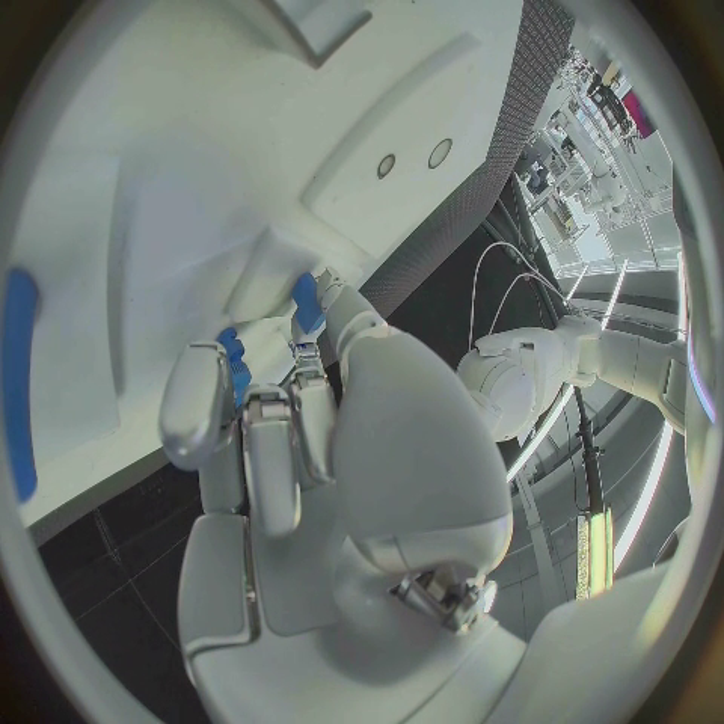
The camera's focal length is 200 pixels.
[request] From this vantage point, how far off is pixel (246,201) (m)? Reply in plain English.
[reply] Close to 0.063 metres.
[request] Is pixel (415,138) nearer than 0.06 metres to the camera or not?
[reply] no
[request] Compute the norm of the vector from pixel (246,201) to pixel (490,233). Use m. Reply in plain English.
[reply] Approximately 0.716 metres.
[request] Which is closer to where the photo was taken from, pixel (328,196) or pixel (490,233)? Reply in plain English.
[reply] Pixel (328,196) is in front.
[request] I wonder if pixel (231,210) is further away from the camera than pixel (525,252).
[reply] no
